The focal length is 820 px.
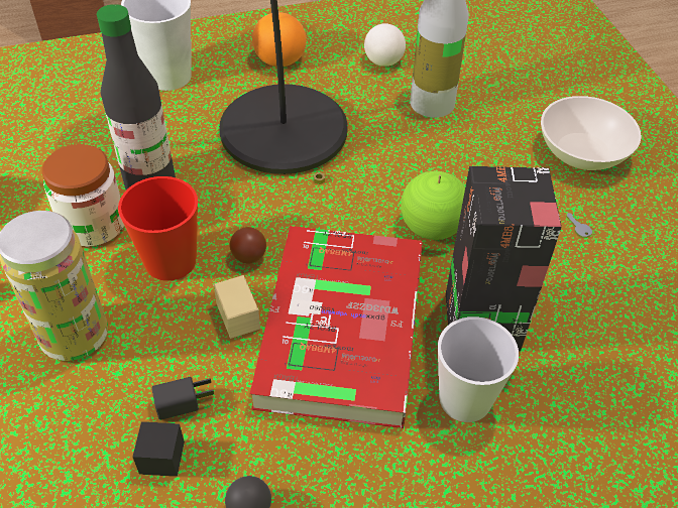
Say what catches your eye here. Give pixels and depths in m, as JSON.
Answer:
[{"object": "key", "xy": [580, 228], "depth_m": 0.946}, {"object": "jar", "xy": [52, 284], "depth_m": 0.731}, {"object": "cup", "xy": [162, 38], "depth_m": 1.027}, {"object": "bottle", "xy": [132, 103], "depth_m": 0.863}]

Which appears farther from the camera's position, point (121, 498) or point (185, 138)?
point (185, 138)

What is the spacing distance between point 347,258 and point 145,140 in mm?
255

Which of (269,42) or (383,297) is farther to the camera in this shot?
(269,42)

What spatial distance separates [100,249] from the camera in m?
0.919

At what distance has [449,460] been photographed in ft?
2.490

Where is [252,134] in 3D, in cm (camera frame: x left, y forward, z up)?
(10.6, 101.9, 14.7)

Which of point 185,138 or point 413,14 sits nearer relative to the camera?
point 185,138

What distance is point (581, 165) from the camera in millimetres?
980

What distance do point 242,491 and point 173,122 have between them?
0.533m

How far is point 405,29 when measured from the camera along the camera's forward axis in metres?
1.200

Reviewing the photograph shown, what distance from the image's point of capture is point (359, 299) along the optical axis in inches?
33.09

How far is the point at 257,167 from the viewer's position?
0.993m

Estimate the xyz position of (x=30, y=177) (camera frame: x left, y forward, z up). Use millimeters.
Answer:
(365, 989, 90)

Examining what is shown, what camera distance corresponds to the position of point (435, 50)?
39.20 inches

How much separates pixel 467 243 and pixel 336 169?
1.011 feet

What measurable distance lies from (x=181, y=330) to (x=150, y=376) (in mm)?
60

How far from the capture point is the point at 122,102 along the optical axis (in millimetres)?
861
